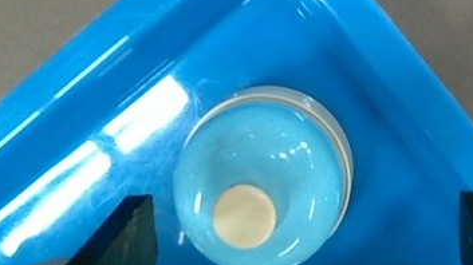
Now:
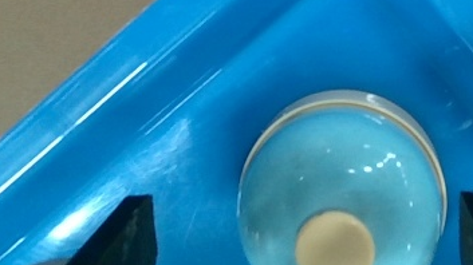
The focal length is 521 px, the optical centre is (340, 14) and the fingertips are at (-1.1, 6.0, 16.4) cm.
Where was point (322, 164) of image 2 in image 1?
[240, 146]
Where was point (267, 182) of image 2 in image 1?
[196, 159]
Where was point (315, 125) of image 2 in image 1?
[241, 114]
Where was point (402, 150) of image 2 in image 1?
[312, 139]
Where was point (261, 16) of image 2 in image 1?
[200, 22]
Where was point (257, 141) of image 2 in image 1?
[196, 125]
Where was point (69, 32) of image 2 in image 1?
[41, 31]
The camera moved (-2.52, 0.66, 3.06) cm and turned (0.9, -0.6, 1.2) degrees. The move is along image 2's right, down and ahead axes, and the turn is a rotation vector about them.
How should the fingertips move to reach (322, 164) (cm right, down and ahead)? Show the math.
Same point in image 1: (240, 146)
Lens distortion: small
With the camera's turn undone = (240, 146) rotated by (-0.9, 0.6, -1.2) degrees = (248, 156)
Parallax in x = 248 - 322 = -74 px
Pixels from centre = 248 - 340 = -92 px
Depth = (focal length * move right - pixels from centre * move ahead) / parallax = (521 * (-2.52) - (-92) * 3.06) / (-74) = (-1312.92 - (-281.52)) / (-74) = -1031.4 / (-74) = 13.9 cm
Right of the camera = (x - centre x) * depth / focal length = (322 - 340) * 13.9 / 521 = -0.5 cm
Down from the camera = (y - centre y) * depth / focal length = (164 - 14) * 13.9 / 521 = 4.0 cm
From the fingertips = (right, down, depth) - fingertips = (-0.5, 4.0, 13.9) - (-1.1, 6.0, 16.4) = (0.6, -2.0, -2.5) cm
Would the fingertips close on that exact spot? no
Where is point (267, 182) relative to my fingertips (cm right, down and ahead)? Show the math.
Same point in image 1: (196, 159)
Lens distortion: small
With the camera's turn undone = (196, 159) rotated by (-0.9, 0.6, -1.2) degrees = (204, 170)
Parallax in x = 204 - 267 = -63 px
Pixels from centre = 204 - 340 = -136 px
Depth = (focal length * move right - pixels from centre * move ahead) / parallax = (521 * (-2.52) - (-136) * 3.06) / (-63) = (-1312.92 - (-416.16)) / (-63) = -896.76 / (-63) = 14.2 cm
Right of the camera = (x - centre x) * depth / focal length = (267 - 340) * 14.2 / 521 = -2.0 cm
Down from the camera = (y - centre y) * depth / focal length = (182 - 14) * 14.2 / 521 = 4.6 cm
From the fingertips = (right, down, depth) - fingertips = (-2.0, 4.6, 14.2) - (-1.1, 6.0, 16.4) = (-0.9, -1.4, -2.2) cm
Would the fingertips close on that exact spot? maybe
